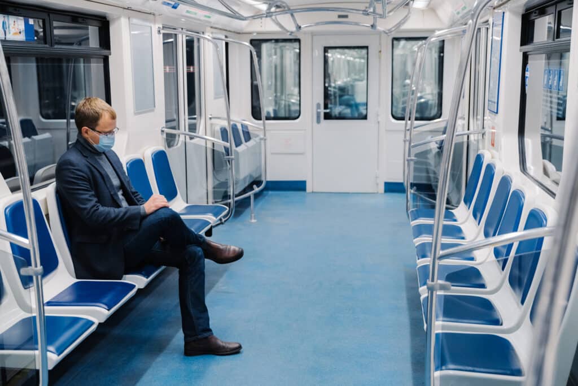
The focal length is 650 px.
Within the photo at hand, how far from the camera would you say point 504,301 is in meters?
2.21

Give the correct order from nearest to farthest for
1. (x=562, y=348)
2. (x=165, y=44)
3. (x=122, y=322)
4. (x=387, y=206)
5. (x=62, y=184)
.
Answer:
(x=562, y=348), (x=62, y=184), (x=122, y=322), (x=165, y=44), (x=387, y=206)

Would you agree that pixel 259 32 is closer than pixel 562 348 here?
No

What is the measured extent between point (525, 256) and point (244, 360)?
6.33ft

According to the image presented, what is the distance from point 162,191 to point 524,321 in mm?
3607

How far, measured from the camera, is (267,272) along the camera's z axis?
5.07 m

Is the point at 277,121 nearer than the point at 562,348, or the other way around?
the point at 562,348

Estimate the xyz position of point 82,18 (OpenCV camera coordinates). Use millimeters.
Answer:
(-1434, -1205, 4484)

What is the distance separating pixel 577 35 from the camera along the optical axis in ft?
9.69

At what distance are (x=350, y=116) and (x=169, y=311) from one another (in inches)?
188

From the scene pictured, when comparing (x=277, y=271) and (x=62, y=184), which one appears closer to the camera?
(x=62, y=184)

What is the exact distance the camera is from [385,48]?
26.8ft

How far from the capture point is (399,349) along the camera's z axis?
3.65 meters

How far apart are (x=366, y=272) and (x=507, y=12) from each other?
2.17m

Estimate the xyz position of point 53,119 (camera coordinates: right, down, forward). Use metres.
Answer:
(-1.99, -0.62, 5.46)

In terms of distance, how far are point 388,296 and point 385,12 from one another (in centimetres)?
198

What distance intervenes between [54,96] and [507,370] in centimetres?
457

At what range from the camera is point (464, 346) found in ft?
7.31

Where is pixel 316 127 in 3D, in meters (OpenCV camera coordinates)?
(0.36, -0.86, 8.45)

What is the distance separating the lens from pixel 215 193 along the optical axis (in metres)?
5.62

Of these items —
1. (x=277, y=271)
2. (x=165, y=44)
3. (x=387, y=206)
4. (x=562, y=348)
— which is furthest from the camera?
(x=387, y=206)

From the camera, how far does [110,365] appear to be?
136 inches

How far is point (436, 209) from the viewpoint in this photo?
2311 millimetres
